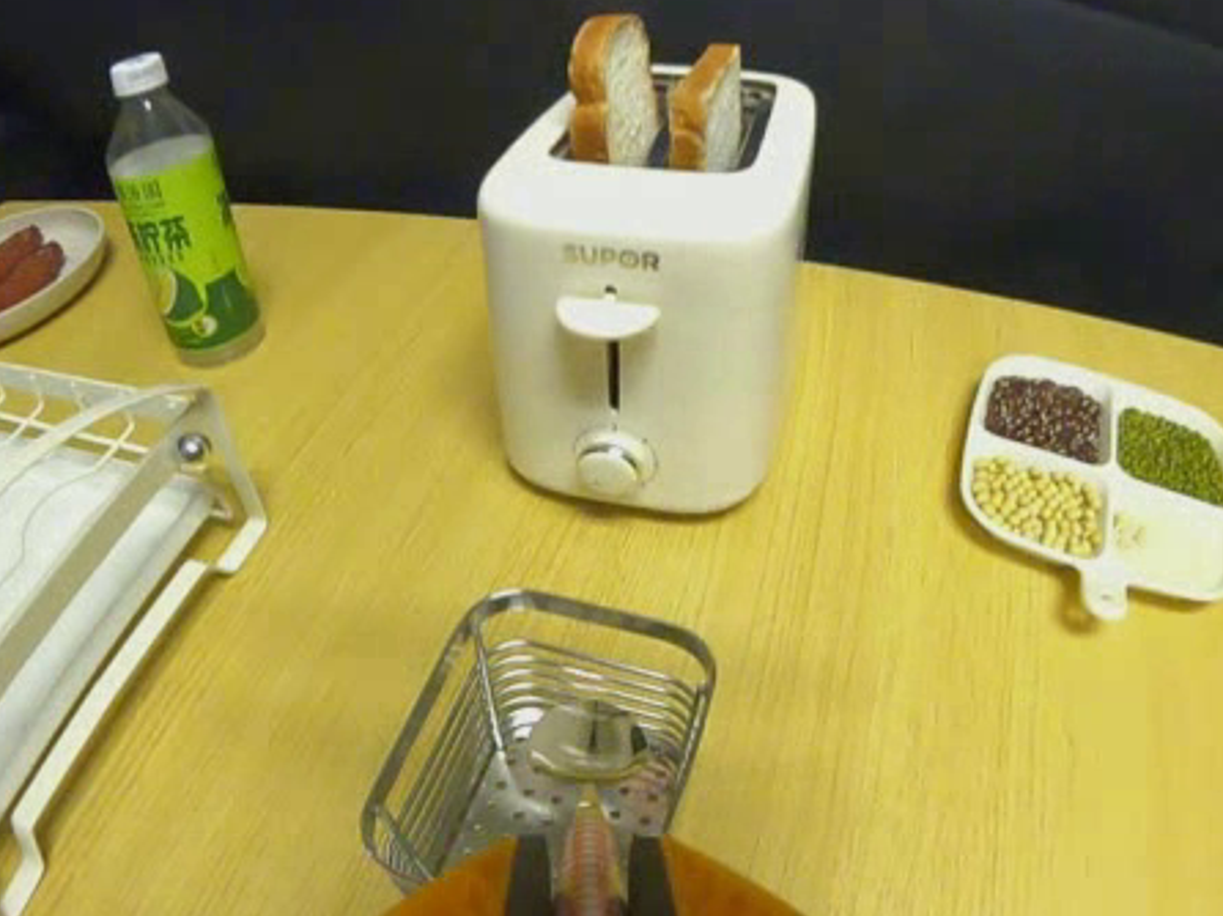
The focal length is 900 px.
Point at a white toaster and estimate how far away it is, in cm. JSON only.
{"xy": [643, 250], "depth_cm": 30.0}
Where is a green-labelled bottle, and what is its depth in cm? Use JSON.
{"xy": [168, 163], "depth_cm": 40.0}
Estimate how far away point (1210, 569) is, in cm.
34.7
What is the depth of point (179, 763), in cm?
30.4
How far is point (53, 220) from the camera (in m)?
0.631
